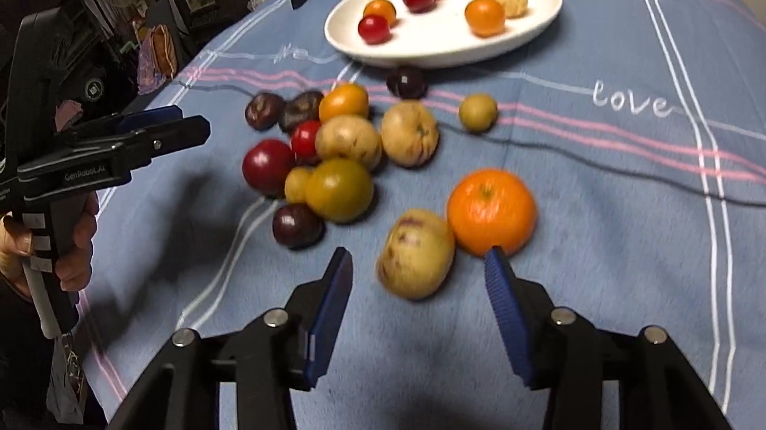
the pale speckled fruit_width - 0.033 m
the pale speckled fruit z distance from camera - 0.139 m
